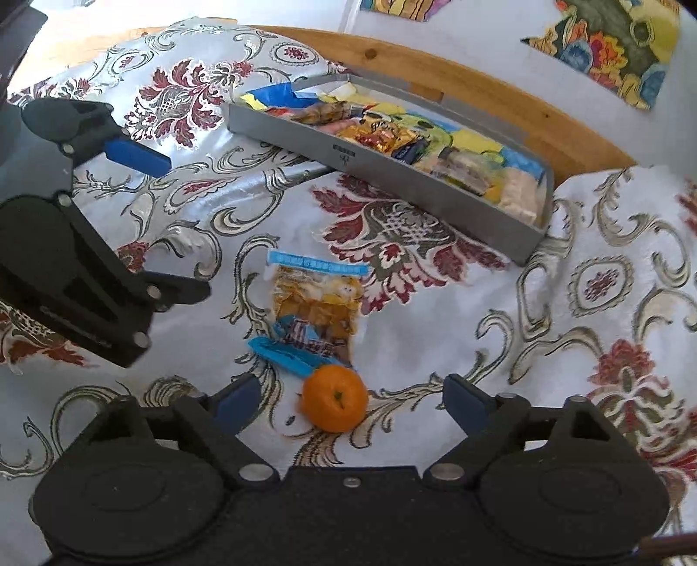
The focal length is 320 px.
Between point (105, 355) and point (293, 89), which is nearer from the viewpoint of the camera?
point (105, 355)

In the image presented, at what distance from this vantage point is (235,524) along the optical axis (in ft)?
0.134

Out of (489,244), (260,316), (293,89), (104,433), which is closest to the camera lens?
(104,433)

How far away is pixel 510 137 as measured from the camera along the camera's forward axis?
0.389 m

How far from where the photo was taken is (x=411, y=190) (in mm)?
261

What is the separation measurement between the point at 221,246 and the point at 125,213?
0.131 metres

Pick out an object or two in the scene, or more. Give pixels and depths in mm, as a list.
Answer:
- snack packet [316,310]: 215 mm
- orange [334,403]: 163 mm
- tray [478,227]: 247 mm

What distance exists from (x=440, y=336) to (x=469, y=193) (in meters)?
0.116

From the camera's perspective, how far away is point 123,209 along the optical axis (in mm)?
264

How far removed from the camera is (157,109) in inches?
12.10

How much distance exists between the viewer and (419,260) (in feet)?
0.754

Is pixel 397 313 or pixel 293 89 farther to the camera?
pixel 293 89

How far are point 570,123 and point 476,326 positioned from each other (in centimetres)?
36.4

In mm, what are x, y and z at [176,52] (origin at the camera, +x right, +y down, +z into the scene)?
(-261, -367, 321)

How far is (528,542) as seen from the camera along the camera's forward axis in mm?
34

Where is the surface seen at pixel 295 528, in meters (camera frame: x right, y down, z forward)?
(-0.009, 0.036, 0.042)

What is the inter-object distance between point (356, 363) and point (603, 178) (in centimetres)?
34.4

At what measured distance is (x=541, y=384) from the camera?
0.541 ft
